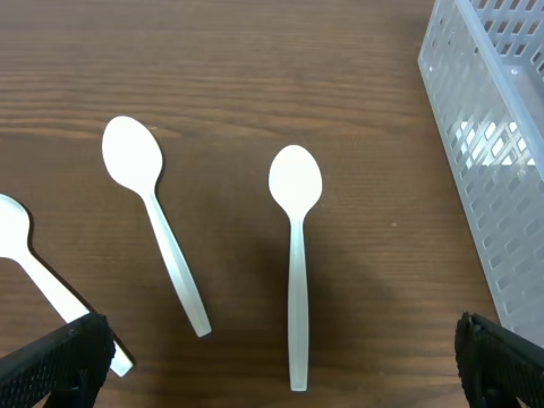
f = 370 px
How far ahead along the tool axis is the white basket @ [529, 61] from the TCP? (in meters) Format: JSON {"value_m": 0.291}
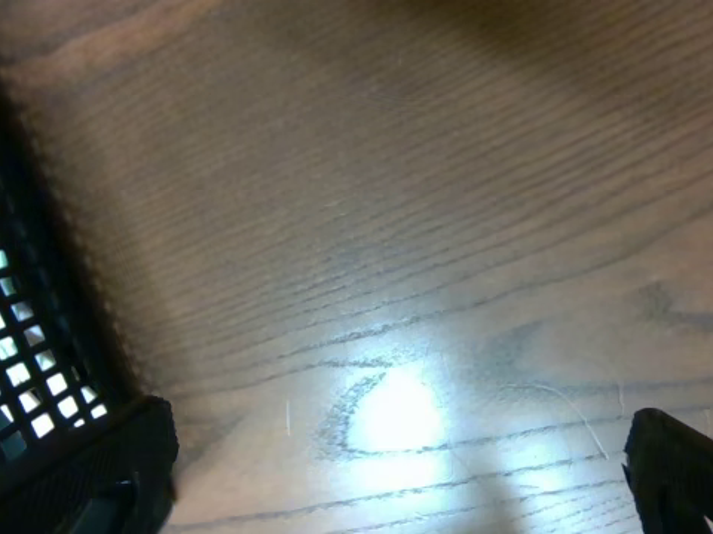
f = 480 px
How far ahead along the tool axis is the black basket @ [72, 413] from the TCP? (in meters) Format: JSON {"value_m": 0.101}
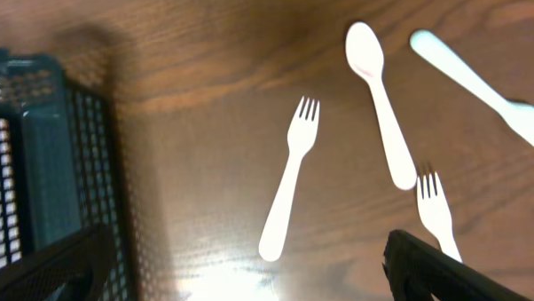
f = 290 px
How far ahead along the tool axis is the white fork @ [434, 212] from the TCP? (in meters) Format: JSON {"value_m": 0.144}
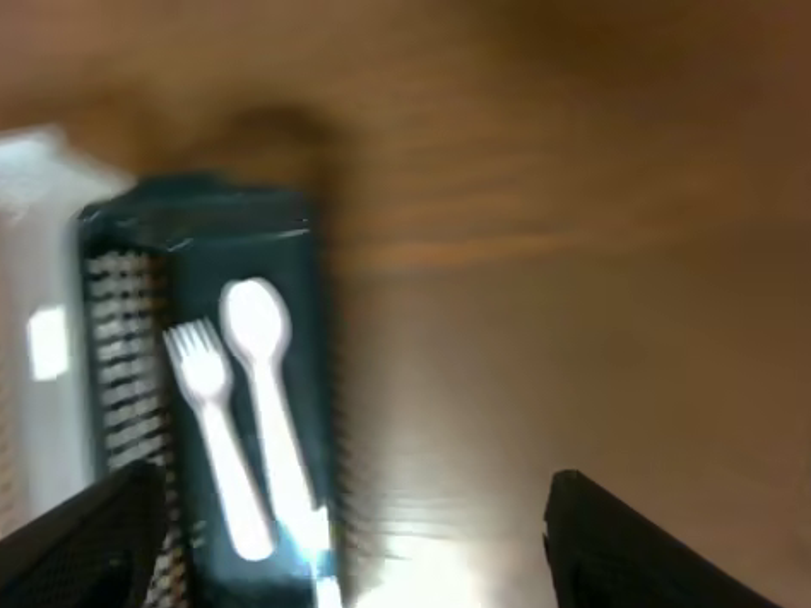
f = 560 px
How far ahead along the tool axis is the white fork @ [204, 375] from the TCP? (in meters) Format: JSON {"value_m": 0.235}
